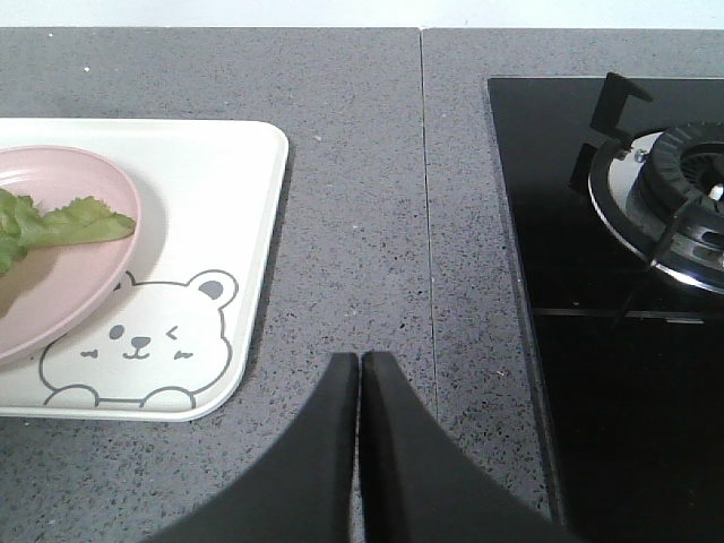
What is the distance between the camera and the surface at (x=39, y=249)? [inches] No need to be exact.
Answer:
Around 15 inches.
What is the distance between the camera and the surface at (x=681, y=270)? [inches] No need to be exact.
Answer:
Around 14 inches.
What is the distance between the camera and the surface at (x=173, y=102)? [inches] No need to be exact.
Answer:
Around 20 inches.
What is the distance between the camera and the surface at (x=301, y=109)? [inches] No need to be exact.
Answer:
Around 20 inches.
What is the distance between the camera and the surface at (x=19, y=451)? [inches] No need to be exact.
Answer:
Around 12 inches.
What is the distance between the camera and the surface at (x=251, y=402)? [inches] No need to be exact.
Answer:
Around 13 inches.
